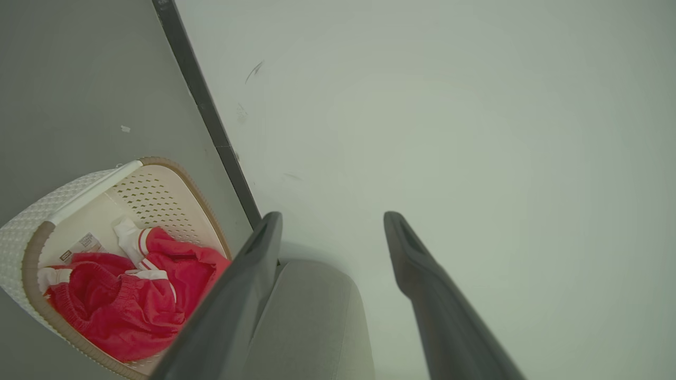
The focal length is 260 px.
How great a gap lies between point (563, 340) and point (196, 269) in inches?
42.29

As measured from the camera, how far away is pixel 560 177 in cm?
50.6

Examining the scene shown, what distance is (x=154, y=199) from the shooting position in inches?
15.91

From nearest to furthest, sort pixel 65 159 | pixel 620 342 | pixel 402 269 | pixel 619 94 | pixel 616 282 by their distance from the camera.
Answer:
pixel 402 269 < pixel 65 159 < pixel 619 94 < pixel 616 282 < pixel 620 342

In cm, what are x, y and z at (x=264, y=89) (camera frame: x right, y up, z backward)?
(-15.5, 19.6, -53.7)

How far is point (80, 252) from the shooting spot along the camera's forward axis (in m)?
0.339

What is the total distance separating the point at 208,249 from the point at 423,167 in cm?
44.8

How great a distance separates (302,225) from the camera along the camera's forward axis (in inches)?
29.20

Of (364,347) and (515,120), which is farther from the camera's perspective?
(364,347)

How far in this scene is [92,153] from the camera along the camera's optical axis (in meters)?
0.372

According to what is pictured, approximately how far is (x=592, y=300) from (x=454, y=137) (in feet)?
2.057

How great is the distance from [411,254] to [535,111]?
0.523 metres

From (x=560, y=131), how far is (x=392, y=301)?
66.9cm

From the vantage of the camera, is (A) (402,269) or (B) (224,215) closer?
(A) (402,269)

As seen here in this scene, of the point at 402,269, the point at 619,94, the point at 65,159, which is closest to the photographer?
the point at 402,269

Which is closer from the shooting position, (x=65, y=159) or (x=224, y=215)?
(x=65, y=159)

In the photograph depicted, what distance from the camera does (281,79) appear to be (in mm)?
519

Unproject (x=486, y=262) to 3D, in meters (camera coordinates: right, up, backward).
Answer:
(0.387, -0.206, -0.672)

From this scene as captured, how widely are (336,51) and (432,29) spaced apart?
0.166 m

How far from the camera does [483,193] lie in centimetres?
56.6

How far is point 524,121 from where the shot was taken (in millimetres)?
466

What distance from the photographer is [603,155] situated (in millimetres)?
463

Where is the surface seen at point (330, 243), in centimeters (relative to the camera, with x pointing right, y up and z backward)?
(-2.4, -17.6, -75.9)
